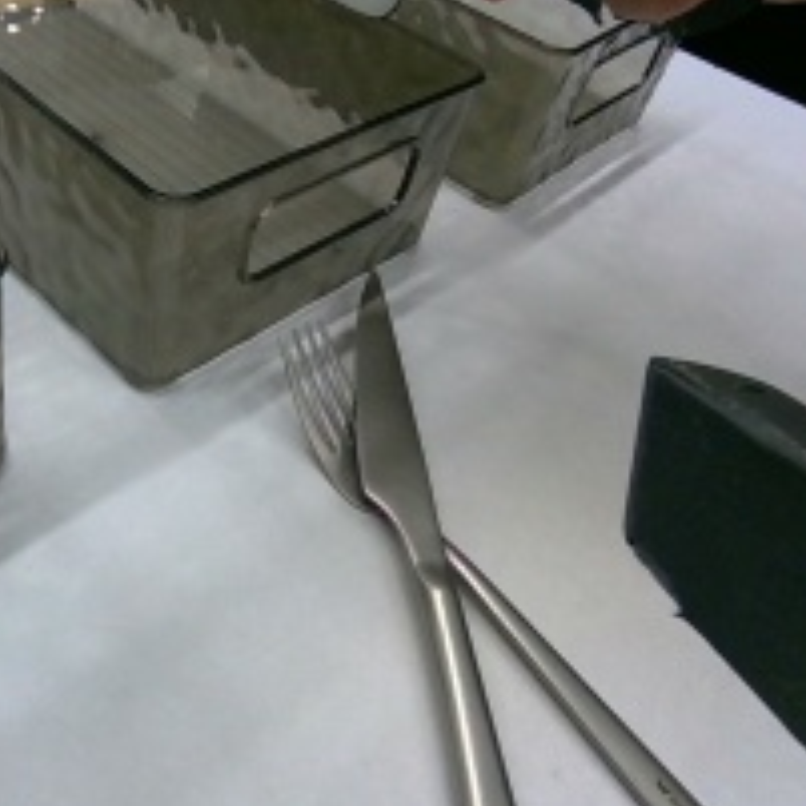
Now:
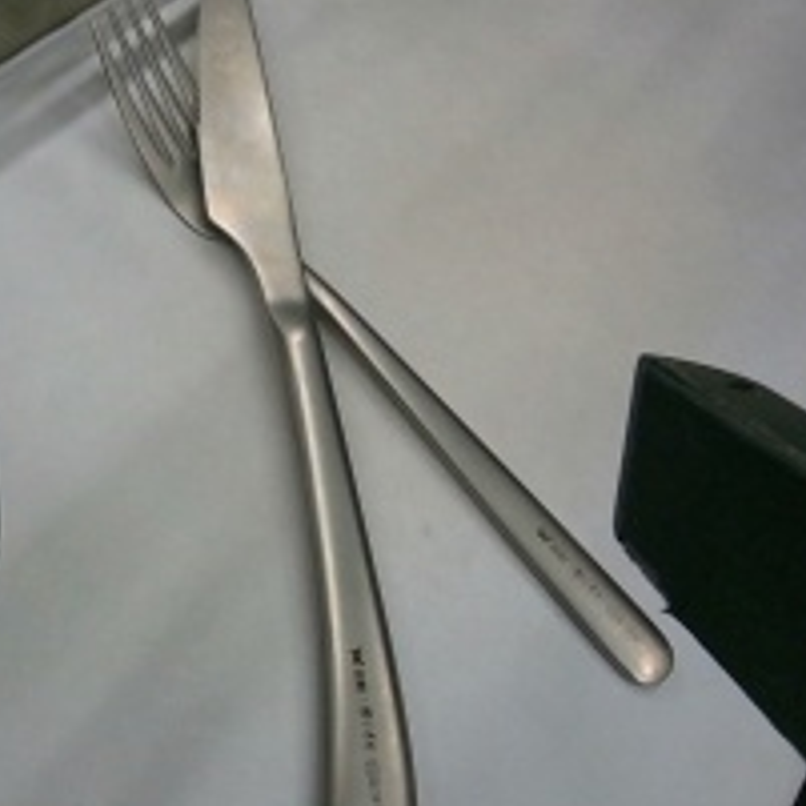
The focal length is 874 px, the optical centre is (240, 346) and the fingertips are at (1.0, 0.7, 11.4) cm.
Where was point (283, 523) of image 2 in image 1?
[431, 755]
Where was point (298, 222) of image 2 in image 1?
[436, 502]
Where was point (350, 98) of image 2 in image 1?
[471, 406]
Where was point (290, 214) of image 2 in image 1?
[429, 494]
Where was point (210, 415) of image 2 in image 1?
[365, 652]
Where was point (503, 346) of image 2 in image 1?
[613, 618]
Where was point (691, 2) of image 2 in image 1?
[746, 344]
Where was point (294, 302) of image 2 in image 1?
[435, 565]
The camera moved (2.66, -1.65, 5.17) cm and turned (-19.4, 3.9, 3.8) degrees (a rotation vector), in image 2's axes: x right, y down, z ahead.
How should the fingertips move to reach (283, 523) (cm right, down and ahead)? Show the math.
In image 1: (431, 755)
Lens distortion: small
Without the rotation = (431, 755) rotated by (19.4, -3.9, -3.8) degrees = (370, 420)
Disparity in y = 420 − 523 = -103 px
Pixels from centre = 420 − 346 = 74 px
Depth = (focal length × move down − pixels from centre × move ahead) ÷ disparity = (874 × (-1.65) − 74 × 5.17) ÷ (-103) = (-1442.1 − 382.58) ÷ (-103) = -1824.68 ÷ (-103) = 17.7 cm
Right of the camera = (x − centre x) × depth ÷ focal length = (283 − 240) × 17.7 ÷ 874 = 0.9 cm
Down from the camera = (y − centre y) × depth ÷ focal length = (523 − 346) × 17.7 ÷ 874 = 3.6 cm
Offset = (right, down, depth) − fingertips = (0.9, 3.6, 17.7) − (1.0, 0.7, 11.4) = (-0.1, 2.9, 6.3) cm
Would closing now pinch that exact spot? no
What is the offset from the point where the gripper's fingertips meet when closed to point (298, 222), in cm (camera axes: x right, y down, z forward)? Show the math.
In image 1: (436, 502)
Lens distortion: small
Without the rotation = (436, 502) rotated by (19.4, -3.9, -3.8) degrees = (374, 192)
Disparity in x = 374 − 298 = 76 px
Pixels from centre = 374 − 240 = 134 px
Depth = (focal length × move right − pixels from centre × move ahead) ÷ disparity = (874 × 2.66 − 134 × 5.17) ÷ 76 = (2324.84 − 692.78) ÷ 76 = 1632.06 ÷ 76 = 21.5 cm
Right of the camera = (x − centre x) × depth ÷ focal length = (298 − 240) × 21.5 ÷ 874 = 1.4 cm
Down from the camera = (y − centre y) × depth ÷ focal length = (222 − 346) × 21.5 ÷ 874 = -3.1 cm
Offset = (right, down, depth) − fingertips = (1.4, -3.1, 21.5) − (1.0, 0.7, 11.4) = (0.4, -3.8, 10.1) cm
Would closing now pinch that exact spot? no
